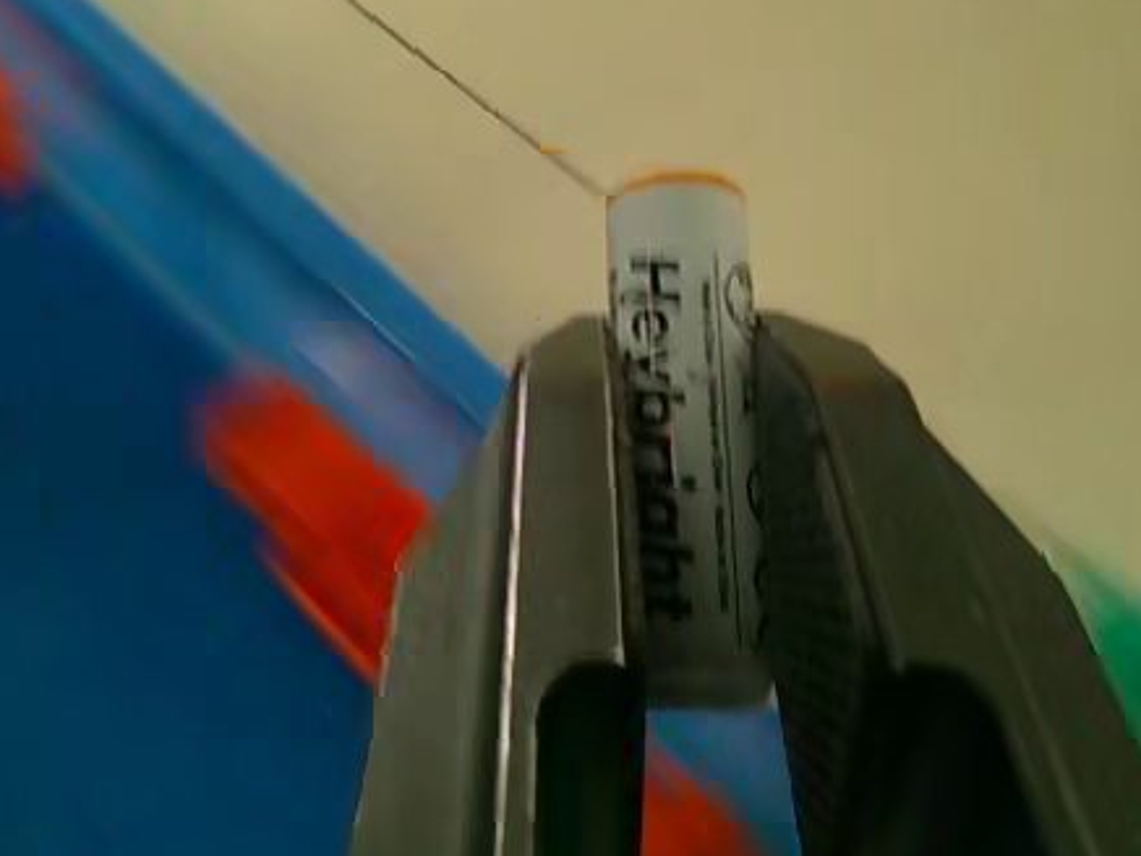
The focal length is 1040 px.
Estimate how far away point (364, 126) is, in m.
0.27
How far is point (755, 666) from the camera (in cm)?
7.7
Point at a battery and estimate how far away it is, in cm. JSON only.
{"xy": [677, 411], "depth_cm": 8.4}
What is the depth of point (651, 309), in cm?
8.8
